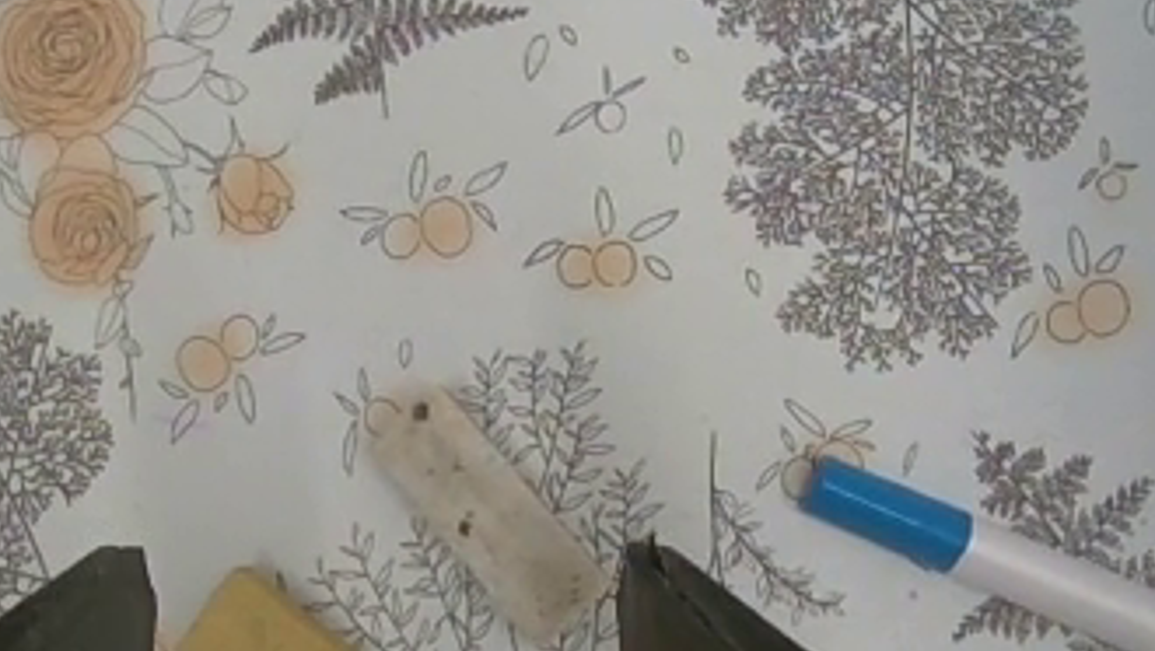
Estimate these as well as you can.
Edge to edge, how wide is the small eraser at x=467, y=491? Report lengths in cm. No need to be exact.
2 centimetres
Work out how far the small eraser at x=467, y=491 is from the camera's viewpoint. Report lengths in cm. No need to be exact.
28 centimetres
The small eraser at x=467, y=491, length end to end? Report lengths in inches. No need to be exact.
2 inches
